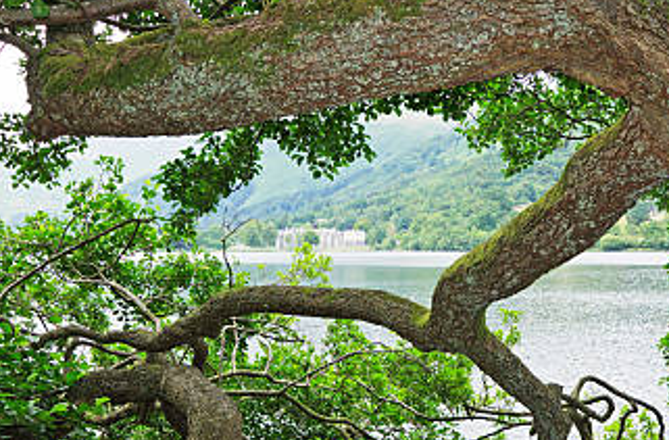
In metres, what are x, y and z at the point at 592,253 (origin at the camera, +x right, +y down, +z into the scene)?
(28.57, 3.56, 74.15)

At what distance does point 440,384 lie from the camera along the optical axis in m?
9.04

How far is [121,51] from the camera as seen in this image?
290 cm

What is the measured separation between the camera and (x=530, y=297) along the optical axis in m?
40.4

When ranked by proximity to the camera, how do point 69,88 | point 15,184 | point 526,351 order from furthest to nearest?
1. point 526,351
2. point 15,184
3. point 69,88

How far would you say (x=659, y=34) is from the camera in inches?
95.6

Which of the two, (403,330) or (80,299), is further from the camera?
(80,299)

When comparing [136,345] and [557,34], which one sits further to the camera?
[136,345]

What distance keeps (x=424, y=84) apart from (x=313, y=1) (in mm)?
500

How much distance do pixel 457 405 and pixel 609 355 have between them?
15.5 meters

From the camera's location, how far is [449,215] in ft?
231

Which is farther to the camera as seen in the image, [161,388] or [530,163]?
[530,163]

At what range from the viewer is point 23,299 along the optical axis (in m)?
8.95

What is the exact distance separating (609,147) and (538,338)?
23572 millimetres

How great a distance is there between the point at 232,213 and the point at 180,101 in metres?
4.61

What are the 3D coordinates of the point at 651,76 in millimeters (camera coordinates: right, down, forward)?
(1146, -526, 2446)

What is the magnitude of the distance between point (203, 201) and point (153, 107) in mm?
4036

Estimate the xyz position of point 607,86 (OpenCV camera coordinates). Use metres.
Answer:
(1.06, -0.52, 2.64)

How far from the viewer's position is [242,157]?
6664 mm

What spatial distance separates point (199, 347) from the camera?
6014mm

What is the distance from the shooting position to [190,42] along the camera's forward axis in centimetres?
276

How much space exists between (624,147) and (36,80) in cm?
246

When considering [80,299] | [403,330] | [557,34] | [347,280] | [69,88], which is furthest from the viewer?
[347,280]
